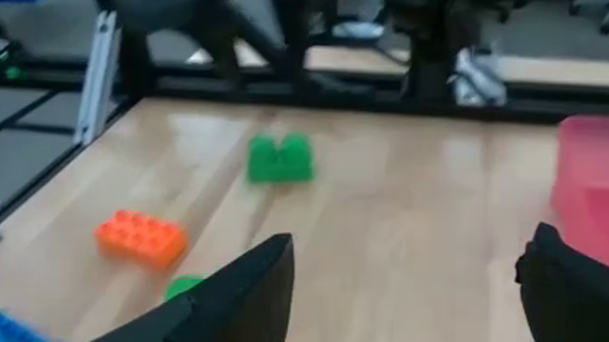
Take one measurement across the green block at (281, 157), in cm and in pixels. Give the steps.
True span ≈ 5.7 cm
Edge pixels: (249, 157), (311, 157)
Span in the image = 311 - 249 = 62 px
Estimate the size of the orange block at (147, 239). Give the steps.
True span ≈ 6.6 cm
Edge pixels: (100, 226), (183, 250)
Span in the image = √((183 - 100)² + (250 - 226)²) = 86 px
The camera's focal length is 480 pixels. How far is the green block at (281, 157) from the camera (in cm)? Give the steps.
Depth = focal length × true span / span in the image = 480 × 5.7 / 62 = 44.1 cm
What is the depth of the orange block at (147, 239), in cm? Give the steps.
Depth = focal length × true span / span in the image = 480 × 6.6 / 86 = 36.8 cm
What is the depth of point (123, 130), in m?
0.519
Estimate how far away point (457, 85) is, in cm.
51.3
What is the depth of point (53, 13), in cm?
330.1
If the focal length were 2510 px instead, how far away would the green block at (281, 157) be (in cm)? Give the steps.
Depth = focal length × true span / span in the image = 2510 × 5.7 / 62 = 230.8 cm
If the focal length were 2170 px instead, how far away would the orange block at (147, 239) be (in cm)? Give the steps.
Depth = focal length × true span / span in the image = 2170 × 6.6 / 86 = 166.5 cm
